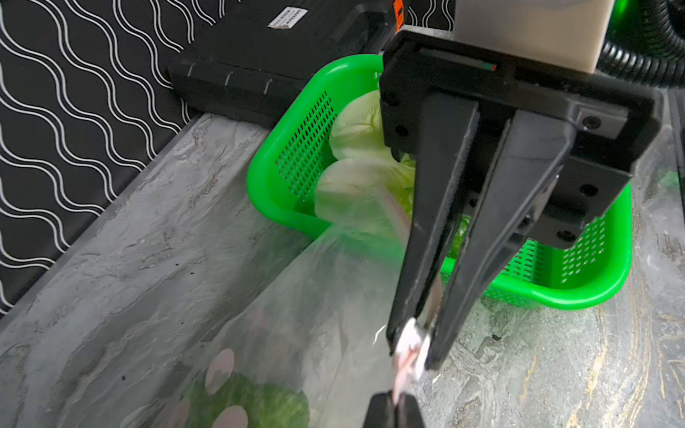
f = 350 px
**What distance is there between the spot at pixel <441, 50> and the spot at pixel <161, 141> (inches)? Answer in JSON.**
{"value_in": 23.2}

**Camera-to-spot at pixel <52, 354> range (inches)? Answer in JSON.**
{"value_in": 16.8}

**Which lies at a shorter distance from the camera: the spot at pixel <161, 141> or the spot at pixel <441, 50>? Answer in JSON.**
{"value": "spot at pixel <441, 50>"}

**Out of the spot at pixel <634, 140> and the spot at pixel <234, 205>, which is closer in? Answer in JSON.**
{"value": "spot at pixel <634, 140>"}

**In terms of depth, which comes first from the camera: the spot at pixel <146, 64> or the spot at pixel <489, 47>? Answer in JSON.**
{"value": "spot at pixel <489, 47>"}

**Estimate the real-world distance between the spot at pixel <234, 205> and the spot at pixel <489, 47>. In inches, please. Answer in JSON.**
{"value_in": 16.9}

